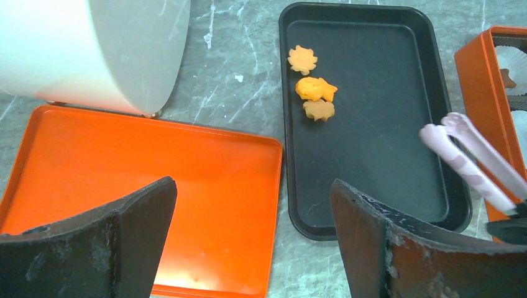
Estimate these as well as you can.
Input: Would the NumPy slice img[:, :img.shape[1] // 2] include the part of the black baking tray @ column 373, row 161?
Output: No
Input: If the flat orange lid @ column 123, row 168 were pushed directly toward the centre of the photo, which way would it move in the image, right or left?
Output: Right
Input: If a sensor reports each object's distance from the lens in meters, which reading would be lower, the flat orange lid @ column 123, row 168 or the white drum @ column 93, row 49?
Output: The white drum
Input: First claim: the flat orange lid @ column 123, row 168 is nearer the camera than the white drum @ column 93, row 49. Second claim: the white drum @ column 93, row 49 is nearer the camera than the flat orange lid @ column 123, row 168. Which is false, the second claim or the first claim?
Output: The first claim
